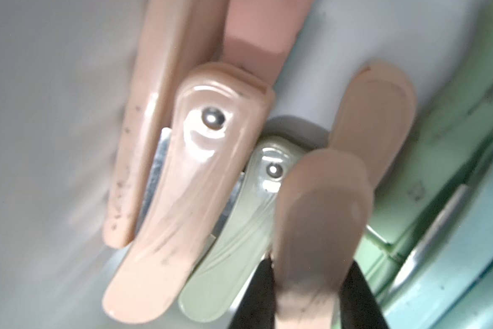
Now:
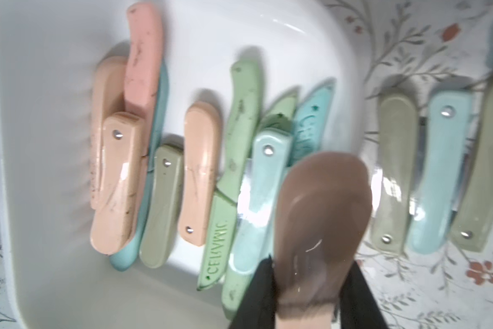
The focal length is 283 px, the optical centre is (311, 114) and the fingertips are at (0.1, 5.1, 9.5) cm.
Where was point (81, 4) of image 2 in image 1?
out of view
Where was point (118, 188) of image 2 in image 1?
[188, 223]
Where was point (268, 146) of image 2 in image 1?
out of view
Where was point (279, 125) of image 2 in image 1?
out of view
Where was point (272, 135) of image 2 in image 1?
out of view
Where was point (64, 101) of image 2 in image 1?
[91, 22]
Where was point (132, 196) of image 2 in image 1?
[208, 236]
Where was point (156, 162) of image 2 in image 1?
[250, 167]
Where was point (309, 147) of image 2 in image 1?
out of view
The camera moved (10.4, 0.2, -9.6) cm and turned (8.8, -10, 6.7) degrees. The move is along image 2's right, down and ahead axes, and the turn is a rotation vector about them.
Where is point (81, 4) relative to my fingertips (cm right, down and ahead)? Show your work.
Same point in image 1: out of view, so can't triangulate
Depth by eye ≈ 14.4 cm
Right of the camera ≈ -11.8 cm
Down from the camera ≈ -5.2 cm
Offset = (right, down, depth) - fingertips = (-11.8, -5.2, 14.4) - (0.1, 5.1, 9.5) = (-11.9, -10.3, 4.9) cm
Would closing now pinch that exact spot? no
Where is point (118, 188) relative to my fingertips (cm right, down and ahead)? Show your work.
Same point in image 1: (188, 223)
Lens distortion: small
Without the rotation = (188, 223) rotated by (-8.8, 10, -6.7) degrees = (252, 280)
Shift in x = 252 - 118 = 134 px
Pixels from centre = 252 - 311 = -59 px
Depth = (focal length · move right - pixels from centre · move ahead) / shift = (283 · 10.4 - (-59) · (-9.6)) / 134 = (2943.2 - 566.4) / 134 = 2376.8 / 134 = 17.7 cm
Right of the camera ≈ -12.1 cm
Down from the camera ≈ 4.3 cm
Offset = (right, down, depth) - fingertips = (-12.1, 4.3, 17.7) - (0.1, 5.1, 9.5) = (-12.2, -0.8, 8.2) cm
Would closing now pinch that exact spot? no
